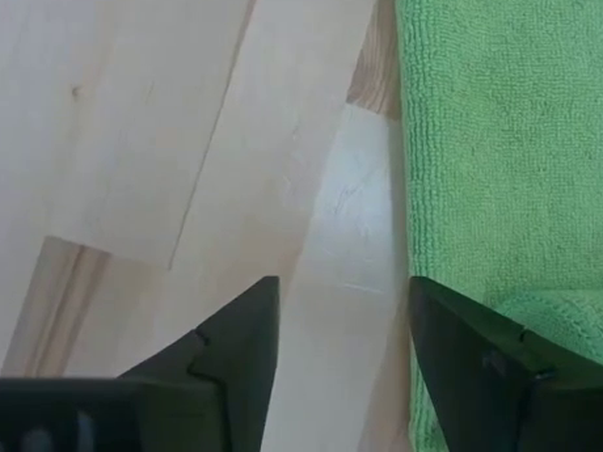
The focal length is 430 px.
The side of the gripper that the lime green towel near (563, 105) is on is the right.
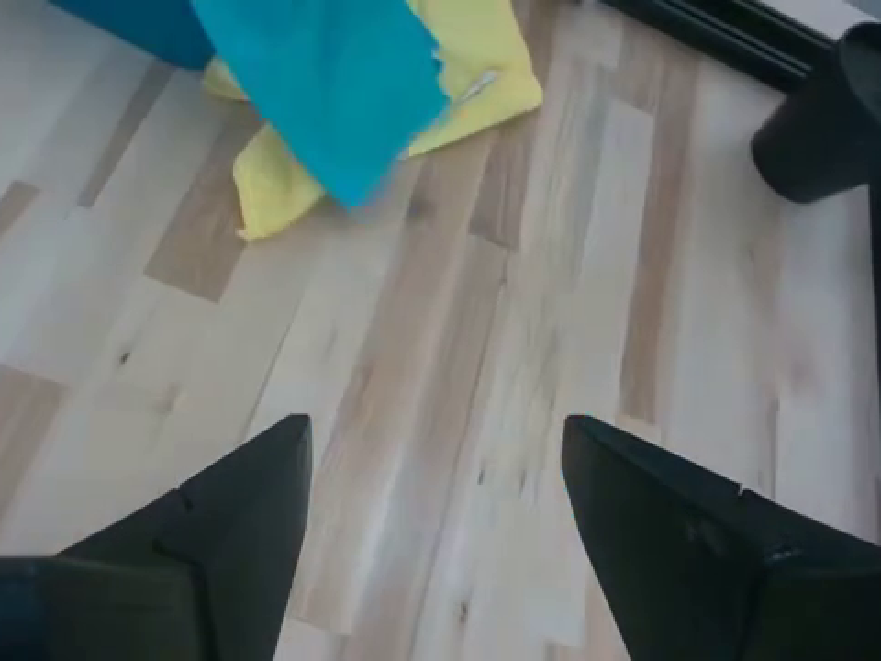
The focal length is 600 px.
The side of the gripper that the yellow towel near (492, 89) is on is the right.
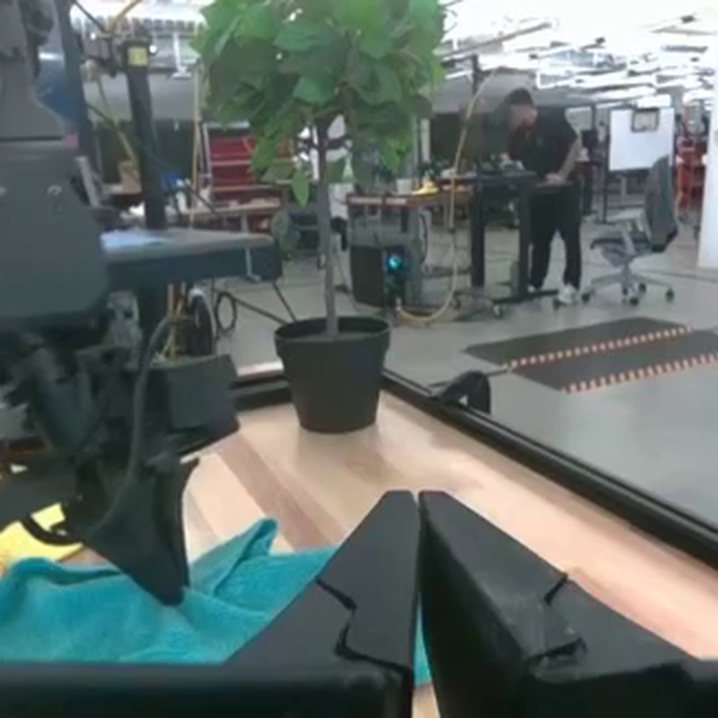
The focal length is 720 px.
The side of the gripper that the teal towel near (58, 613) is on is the left.
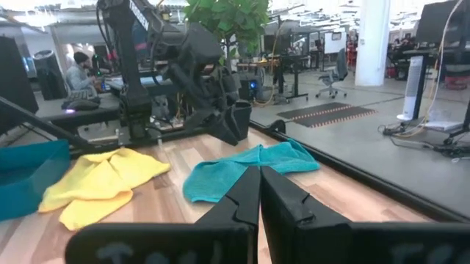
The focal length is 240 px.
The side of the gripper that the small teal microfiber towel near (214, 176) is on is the left.
